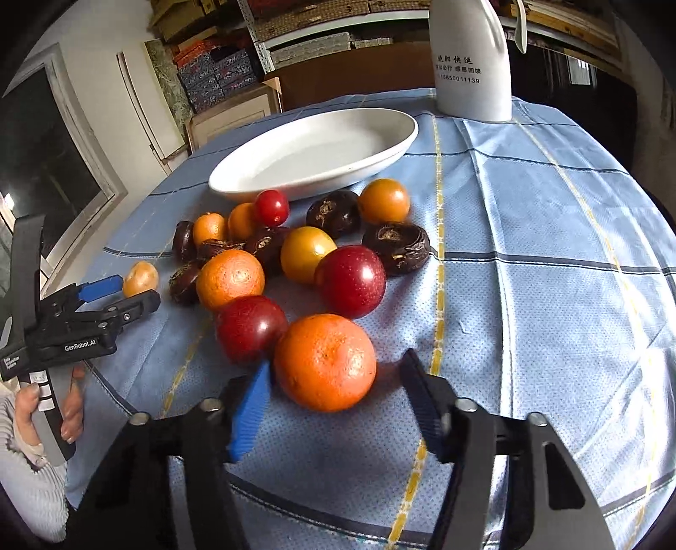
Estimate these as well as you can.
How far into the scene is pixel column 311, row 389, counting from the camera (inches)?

Roughly 3.9 in.

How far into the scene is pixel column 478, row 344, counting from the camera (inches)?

Roughly 4.7 in.

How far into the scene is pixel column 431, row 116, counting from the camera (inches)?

Roughly 13.5 in.

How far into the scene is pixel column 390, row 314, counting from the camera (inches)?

Roughly 5.7 in.

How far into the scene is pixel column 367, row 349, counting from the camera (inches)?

Roughly 4.3 in.

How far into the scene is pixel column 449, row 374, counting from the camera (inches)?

Roughly 4.5 in.

